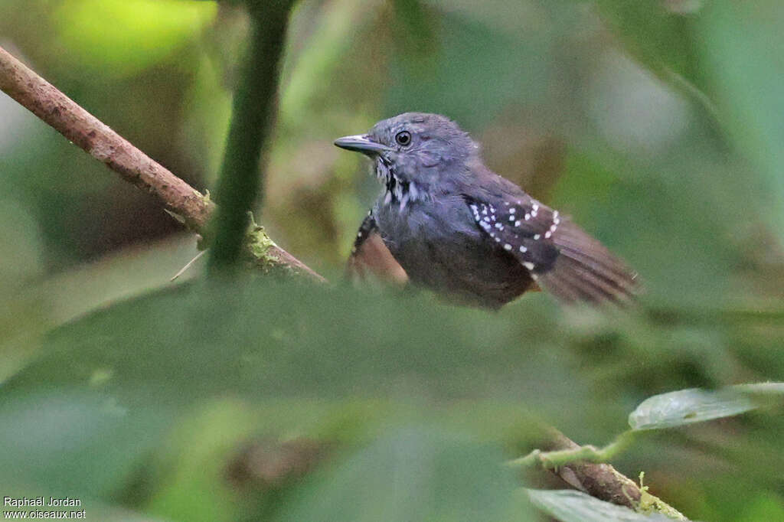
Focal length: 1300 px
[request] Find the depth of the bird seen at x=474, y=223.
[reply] 32.2 cm
